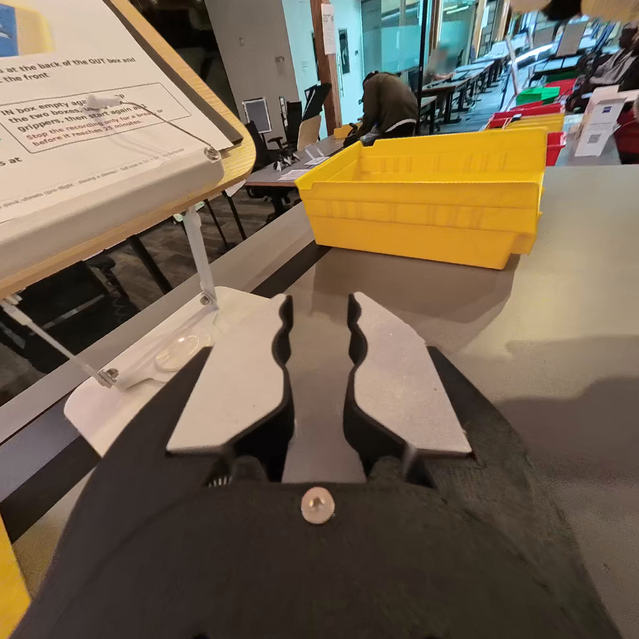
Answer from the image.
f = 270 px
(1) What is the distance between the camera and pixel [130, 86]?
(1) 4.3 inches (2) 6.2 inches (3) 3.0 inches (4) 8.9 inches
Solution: 4
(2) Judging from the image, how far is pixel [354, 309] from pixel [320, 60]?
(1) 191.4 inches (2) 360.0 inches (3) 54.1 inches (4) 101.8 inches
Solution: 1
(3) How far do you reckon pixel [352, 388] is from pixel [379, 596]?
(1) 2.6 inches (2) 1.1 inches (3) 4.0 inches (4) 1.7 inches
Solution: 4
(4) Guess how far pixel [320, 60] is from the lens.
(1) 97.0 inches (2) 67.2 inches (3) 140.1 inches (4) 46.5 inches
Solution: 3
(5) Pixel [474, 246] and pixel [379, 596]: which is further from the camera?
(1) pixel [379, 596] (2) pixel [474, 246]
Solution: 2
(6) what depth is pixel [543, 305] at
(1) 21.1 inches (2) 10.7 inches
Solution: 2
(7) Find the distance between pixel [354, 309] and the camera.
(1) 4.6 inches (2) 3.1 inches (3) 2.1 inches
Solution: 1
